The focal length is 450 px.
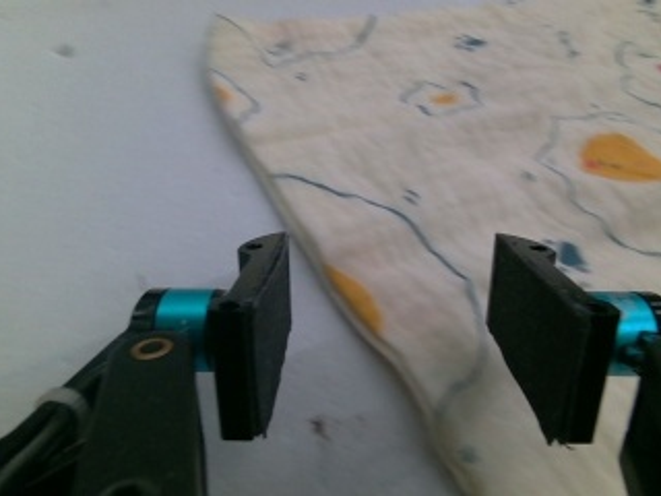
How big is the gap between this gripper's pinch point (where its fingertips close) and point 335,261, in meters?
0.022

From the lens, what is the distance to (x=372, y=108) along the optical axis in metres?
0.172

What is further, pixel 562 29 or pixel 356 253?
pixel 562 29

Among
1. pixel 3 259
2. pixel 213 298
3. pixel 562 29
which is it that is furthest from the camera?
pixel 562 29

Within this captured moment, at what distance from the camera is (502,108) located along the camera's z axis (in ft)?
0.608

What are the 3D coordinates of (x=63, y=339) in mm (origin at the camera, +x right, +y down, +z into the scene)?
(-63, 22, 108)

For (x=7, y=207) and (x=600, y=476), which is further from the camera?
(x=7, y=207)

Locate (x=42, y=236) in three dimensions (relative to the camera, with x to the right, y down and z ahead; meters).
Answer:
(-0.077, -0.003, 0.122)

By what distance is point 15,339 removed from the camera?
10.6cm

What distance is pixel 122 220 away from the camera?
0.420 feet

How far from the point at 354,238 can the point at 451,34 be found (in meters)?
0.135

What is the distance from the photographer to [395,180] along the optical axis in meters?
0.152

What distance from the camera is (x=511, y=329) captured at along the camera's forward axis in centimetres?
8.9

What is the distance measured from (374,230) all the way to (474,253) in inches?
1.27

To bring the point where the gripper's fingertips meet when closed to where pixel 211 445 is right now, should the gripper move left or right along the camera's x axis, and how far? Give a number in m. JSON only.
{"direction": "left", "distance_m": 0.040}

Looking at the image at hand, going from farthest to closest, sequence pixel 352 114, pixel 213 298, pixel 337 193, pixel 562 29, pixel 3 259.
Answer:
pixel 562 29 > pixel 352 114 > pixel 337 193 > pixel 3 259 > pixel 213 298

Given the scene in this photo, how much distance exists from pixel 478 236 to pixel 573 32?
0.164 meters

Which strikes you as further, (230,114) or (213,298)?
(230,114)

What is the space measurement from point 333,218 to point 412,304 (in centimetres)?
3.6

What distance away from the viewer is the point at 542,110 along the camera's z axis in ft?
0.619

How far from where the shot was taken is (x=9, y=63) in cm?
15.6

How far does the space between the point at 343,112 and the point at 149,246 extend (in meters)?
0.086

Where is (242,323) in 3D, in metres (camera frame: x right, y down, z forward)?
(-0.013, 0.012, 0.069)

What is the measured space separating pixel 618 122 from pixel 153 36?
199mm

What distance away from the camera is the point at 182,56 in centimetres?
17.2

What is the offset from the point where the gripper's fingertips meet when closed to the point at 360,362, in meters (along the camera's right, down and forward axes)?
(-0.006, 0.022, 0.002)

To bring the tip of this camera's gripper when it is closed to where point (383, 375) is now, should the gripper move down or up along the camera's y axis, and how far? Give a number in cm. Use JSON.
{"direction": "down", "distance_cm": 2.5}
